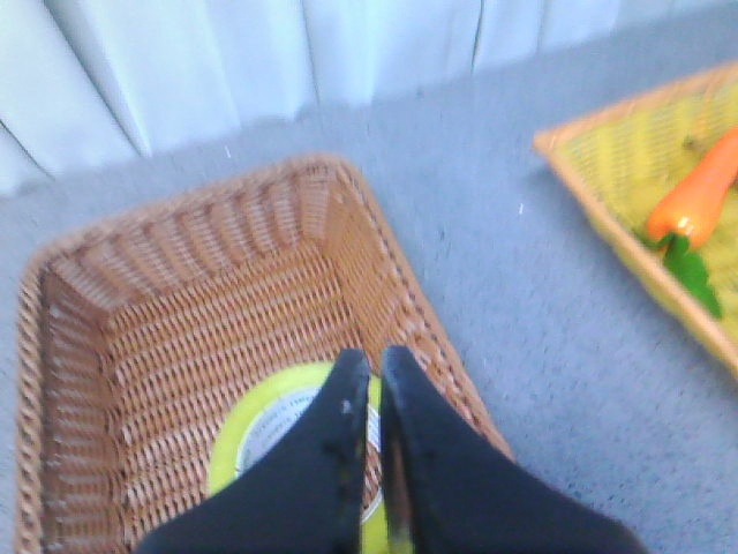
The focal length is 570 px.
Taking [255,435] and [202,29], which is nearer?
[255,435]

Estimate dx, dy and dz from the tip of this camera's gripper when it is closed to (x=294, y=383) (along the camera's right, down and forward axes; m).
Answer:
(-0.042, 0.040, 0.203)

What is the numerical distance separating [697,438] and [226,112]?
1.493ft

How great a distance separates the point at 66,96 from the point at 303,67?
202 millimetres

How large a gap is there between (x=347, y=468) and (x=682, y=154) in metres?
0.477

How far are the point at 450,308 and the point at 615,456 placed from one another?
141mm

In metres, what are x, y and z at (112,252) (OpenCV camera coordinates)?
(-0.184, -0.001, 0.409)

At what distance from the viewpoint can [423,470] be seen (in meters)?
0.067

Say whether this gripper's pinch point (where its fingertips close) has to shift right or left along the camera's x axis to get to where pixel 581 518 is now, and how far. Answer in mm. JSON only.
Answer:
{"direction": "right", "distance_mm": 21}

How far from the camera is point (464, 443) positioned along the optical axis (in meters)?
0.075

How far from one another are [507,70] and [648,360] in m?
0.338

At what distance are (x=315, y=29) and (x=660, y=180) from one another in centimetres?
32.3

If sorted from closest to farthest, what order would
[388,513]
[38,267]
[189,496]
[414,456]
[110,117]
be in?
[414,456] < [388,513] < [189,496] < [38,267] < [110,117]

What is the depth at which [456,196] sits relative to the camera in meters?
0.489

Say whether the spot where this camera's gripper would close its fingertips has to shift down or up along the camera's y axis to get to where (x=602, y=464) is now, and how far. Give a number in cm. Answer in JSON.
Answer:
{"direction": "down", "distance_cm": 9.2}

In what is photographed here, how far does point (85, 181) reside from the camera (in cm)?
52.9

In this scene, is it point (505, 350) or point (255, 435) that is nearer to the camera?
point (255, 435)

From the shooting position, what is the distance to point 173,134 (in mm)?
540

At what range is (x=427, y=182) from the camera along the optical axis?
50.2 cm

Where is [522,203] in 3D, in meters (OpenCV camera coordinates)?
(0.129, -0.042, 0.479)

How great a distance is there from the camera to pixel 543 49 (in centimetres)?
61.1

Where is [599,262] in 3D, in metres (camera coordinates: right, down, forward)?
(0.174, 0.006, 0.434)

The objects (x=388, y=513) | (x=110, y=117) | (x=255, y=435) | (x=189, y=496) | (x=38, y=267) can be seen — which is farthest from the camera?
(x=110, y=117)

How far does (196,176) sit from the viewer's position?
0.525 meters

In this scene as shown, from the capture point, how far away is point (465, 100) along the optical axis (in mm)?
567

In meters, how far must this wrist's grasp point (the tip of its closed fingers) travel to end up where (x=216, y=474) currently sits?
0.208

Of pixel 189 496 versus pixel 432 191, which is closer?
pixel 189 496
